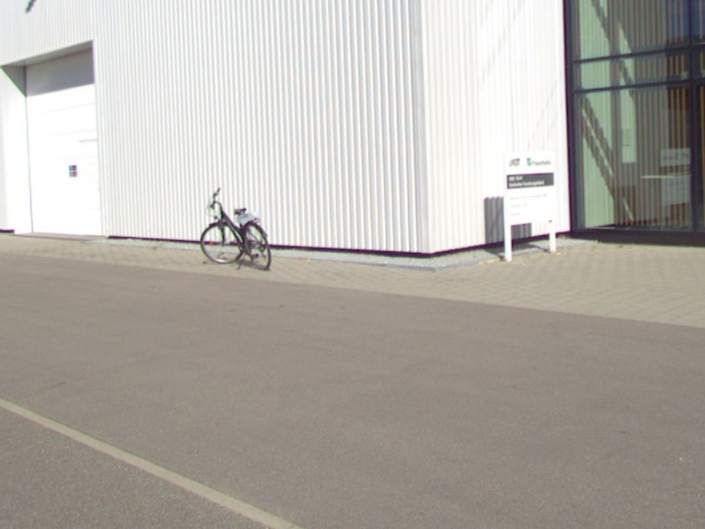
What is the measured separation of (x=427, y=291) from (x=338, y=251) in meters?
3.74

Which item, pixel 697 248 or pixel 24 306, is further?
pixel 697 248

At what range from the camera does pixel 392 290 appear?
32.4 feet

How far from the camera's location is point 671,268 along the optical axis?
10.7 m

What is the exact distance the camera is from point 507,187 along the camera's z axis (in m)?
13.1

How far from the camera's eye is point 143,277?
1234 centimetres

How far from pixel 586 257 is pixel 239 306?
18.4 ft

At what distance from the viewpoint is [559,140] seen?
14.2m

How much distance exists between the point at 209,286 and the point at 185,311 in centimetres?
186

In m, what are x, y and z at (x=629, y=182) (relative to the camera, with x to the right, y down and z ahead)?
(5.22, -1.52, 15.90)

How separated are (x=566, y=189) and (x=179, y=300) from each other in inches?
289

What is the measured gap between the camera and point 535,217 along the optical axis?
12.2 meters

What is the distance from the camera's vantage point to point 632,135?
13.5m

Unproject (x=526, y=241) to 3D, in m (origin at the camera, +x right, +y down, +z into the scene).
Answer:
(2.85, -0.38, 13.82)

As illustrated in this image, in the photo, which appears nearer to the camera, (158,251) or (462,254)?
(462,254)

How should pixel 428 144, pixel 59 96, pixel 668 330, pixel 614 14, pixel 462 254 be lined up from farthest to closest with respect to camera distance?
pixel 59 96 > pixel 614 14 > pixel 462 254 > pixel 428 144 > pixel 668 330

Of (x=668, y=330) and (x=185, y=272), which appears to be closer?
(x=668, y=330)

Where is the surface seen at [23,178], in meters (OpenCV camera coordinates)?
(-8.81, -2.24, 22.04)

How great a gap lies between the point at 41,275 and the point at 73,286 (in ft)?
6.49

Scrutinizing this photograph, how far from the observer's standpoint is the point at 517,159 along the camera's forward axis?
467 inches

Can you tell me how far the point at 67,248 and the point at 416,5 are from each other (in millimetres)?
10241

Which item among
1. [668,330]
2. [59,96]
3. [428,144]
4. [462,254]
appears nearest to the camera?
[668,330]

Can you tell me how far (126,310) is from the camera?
31.8 feet
